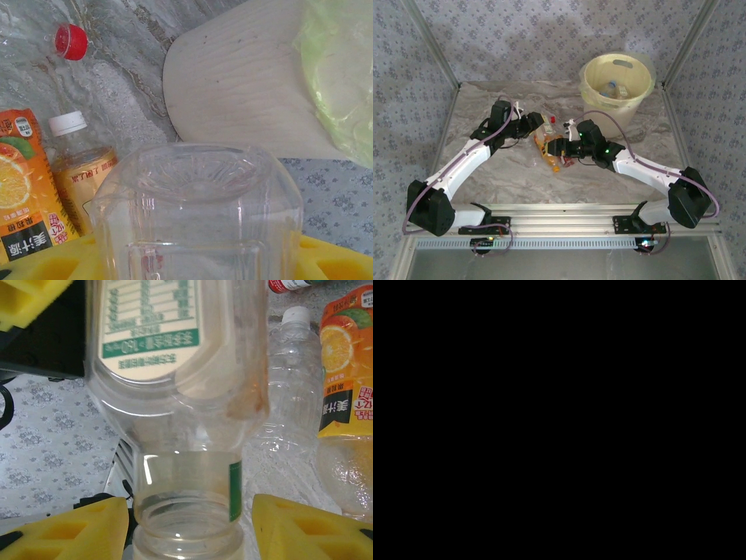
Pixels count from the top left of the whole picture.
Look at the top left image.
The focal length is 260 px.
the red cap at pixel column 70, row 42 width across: 3.0 centimetres
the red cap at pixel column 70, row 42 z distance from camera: 23.7 centimetres
